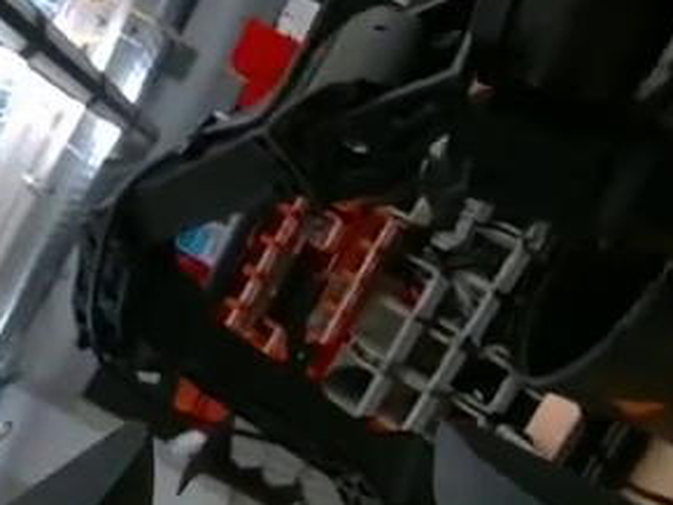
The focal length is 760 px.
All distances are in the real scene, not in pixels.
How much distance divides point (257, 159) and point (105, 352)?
0.647 feet

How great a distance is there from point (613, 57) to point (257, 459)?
2.549 m

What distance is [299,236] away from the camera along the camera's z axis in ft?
7.332

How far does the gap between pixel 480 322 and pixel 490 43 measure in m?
1.951

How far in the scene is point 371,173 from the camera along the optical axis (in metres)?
0.316

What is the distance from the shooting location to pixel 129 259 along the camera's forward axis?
43.3cm

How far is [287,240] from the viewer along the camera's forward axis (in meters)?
2.234

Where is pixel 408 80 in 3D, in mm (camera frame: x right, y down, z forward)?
(26, -66, 307)

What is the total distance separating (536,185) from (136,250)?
0.229m

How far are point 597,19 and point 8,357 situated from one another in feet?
17.126

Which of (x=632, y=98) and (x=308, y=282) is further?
(x=308, y=282)

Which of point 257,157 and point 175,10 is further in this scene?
point 175,10

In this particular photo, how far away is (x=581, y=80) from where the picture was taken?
0.271 metres

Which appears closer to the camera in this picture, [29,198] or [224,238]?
[224,238]

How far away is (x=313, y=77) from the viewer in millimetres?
321

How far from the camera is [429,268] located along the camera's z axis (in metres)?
2.210

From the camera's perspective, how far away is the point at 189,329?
0.503m

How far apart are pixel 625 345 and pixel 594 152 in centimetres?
15.3

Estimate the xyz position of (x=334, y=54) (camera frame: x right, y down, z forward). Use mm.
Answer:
(-3, -82, 326)

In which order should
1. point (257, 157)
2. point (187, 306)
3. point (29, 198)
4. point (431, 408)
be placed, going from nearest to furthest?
point (257, 157), point (187, 306), point (431, 408), point (29, 198)

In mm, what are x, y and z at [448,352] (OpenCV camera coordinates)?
(309, 289, 2201)

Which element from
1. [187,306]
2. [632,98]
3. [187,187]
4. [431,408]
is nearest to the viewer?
[632,98]

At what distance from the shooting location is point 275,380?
0.536 m
